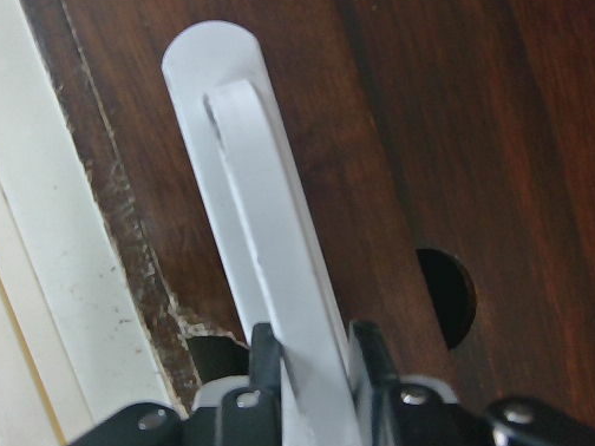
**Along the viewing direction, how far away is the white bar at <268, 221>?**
~14.3 centimetres

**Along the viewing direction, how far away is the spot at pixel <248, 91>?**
~14.0 centimetres

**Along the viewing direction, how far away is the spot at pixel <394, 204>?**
~19.0 centimetres

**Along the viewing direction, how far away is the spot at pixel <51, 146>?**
~17.9 centimetres

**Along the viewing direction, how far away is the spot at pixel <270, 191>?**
~14.1 centimetres

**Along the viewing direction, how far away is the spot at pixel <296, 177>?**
~16.5 centimetres

